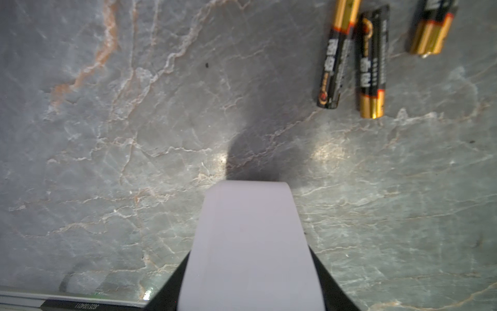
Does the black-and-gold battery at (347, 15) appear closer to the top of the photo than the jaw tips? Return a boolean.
True.

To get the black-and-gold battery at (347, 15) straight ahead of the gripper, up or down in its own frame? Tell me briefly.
The gripper should go up.

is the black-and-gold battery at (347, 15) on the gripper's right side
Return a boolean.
true

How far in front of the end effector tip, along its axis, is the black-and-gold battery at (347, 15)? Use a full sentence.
The black-and-gold battery at (347, 15) lies ahead of the gripper tips, along the gripper axis, by 0.026 meters.

